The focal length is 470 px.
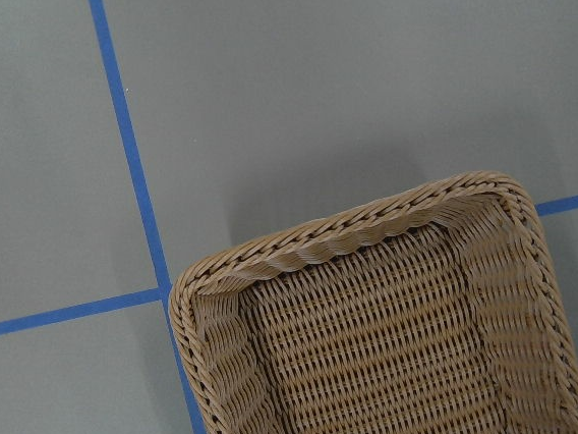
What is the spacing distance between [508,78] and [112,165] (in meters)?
0.316

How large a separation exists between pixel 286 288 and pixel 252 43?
19.1cm

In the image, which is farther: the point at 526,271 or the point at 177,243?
the point at 177,243

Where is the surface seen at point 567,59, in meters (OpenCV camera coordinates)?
(0.215, -0.122, 0.368)

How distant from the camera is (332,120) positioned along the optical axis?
371 mm

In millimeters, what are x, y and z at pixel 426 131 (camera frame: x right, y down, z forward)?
(108, -66, 371)

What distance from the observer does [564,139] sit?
14.61 inches

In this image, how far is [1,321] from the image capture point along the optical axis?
14.91 inches

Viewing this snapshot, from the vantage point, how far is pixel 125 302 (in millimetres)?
377

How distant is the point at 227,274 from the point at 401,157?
165mm

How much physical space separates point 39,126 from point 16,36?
0.234 ft

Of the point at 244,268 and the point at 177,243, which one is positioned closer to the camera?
the point at 244,268

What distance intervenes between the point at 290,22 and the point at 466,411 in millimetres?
329

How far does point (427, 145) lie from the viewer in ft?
1.218

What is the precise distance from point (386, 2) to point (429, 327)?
0.825 feet

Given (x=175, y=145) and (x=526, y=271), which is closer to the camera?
(x=526, y=271)

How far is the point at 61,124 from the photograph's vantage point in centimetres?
37.2

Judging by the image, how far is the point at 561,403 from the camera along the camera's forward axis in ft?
1.040

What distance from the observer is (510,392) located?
35.3 centimetres

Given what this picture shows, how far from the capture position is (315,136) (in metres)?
0.371

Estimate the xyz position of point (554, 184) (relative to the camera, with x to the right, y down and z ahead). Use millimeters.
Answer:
(208, -25, 373)
